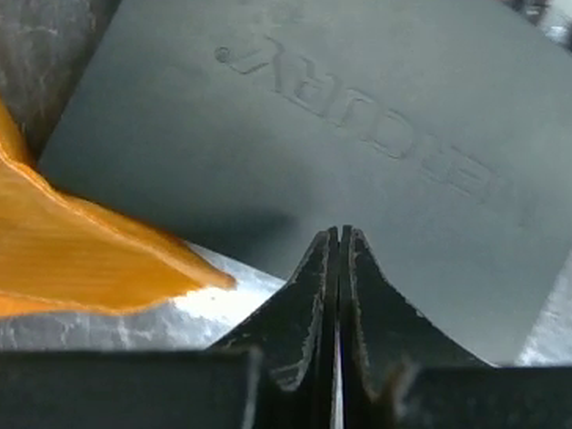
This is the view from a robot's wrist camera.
depth of the switch at (338, 95)
In cm, please. Number only.

16.2

camera to the spot at (454, 58) distance pls
In cm, please. Number only.

16.9

How far is the spot at (453, 104) from where the picture was taken? In cm, please. Number only.

17.3

Work out how far the spot at (217, 51) is from the camera's viewpoint. In cm, please. Number only.

15.1

depth of the spot at (376, 304)
In cm, please. Number only.

9.9

farther from camera: the spot at (476, 332) than the spot at (305, 354)?

yep

How far off is the spot at (217, 51) from the switch at (338, 95)? In cm, please. Number only.

3.4

